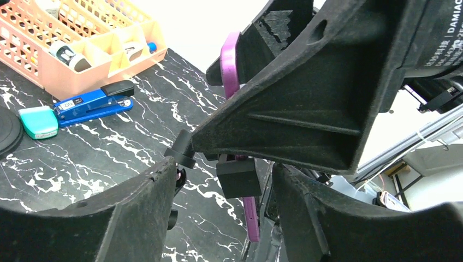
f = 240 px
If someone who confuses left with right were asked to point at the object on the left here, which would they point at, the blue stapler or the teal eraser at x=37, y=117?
the blue stapler
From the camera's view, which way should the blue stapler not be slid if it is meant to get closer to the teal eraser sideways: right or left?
right
